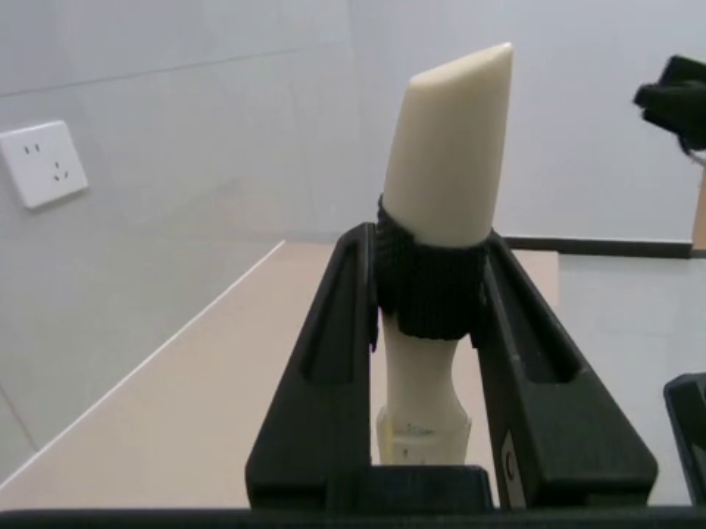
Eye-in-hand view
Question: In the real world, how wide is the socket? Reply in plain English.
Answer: The socket is roughly 3.0 inches across.

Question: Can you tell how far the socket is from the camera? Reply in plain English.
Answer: The z-distance from the camera to the socket is 19.8 inches.

